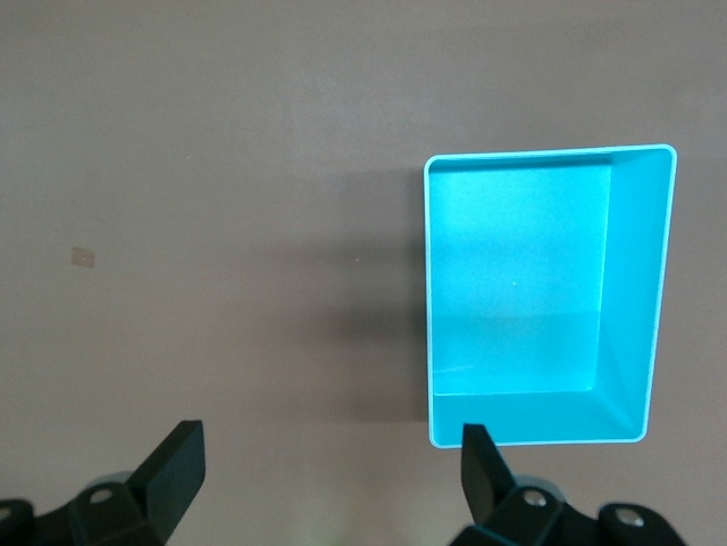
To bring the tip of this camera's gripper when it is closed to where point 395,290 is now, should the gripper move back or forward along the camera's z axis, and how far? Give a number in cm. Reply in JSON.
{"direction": "forward", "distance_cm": 39.4}

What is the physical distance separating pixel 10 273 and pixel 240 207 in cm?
32.1

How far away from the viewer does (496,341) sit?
569 millimetres

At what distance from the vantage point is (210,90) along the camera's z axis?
51.0cm

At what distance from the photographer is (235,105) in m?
0.513

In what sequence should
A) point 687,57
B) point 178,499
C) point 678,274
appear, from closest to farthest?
point 178,499, point 687,57, point 678,274

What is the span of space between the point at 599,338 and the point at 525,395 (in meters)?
0.120

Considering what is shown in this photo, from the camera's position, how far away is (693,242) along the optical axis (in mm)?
533

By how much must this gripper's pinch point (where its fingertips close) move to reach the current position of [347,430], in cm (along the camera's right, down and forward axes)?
(-1.6, 15.5, 44.1)

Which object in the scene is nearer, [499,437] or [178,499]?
[178,499]

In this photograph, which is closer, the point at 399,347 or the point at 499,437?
the point at 499,437

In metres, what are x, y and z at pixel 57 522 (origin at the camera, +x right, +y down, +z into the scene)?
(-0.073, 0.059, 0.104)

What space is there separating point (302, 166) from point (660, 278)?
40.6 centimetres

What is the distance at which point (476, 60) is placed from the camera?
494mm

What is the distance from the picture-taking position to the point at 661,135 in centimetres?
50.6

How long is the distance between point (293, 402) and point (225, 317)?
0.146 m

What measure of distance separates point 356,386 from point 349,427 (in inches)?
2.46

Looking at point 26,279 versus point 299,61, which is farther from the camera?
point 26,279

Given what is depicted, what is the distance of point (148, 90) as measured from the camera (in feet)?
1.680

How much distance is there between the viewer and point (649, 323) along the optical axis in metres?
0.460

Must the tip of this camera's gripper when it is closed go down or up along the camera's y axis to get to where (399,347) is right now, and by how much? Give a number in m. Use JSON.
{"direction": "down", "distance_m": 0.035}

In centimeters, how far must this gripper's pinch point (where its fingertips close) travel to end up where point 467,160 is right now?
36.7

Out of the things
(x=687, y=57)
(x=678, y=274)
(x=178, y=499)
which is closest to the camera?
(x=178, y=499)

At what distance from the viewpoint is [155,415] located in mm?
608

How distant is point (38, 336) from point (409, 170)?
53.9cm

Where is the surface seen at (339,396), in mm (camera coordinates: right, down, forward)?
(-37, 164, 593)

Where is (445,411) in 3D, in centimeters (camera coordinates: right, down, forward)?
(10.1, 17.3, 55.6)
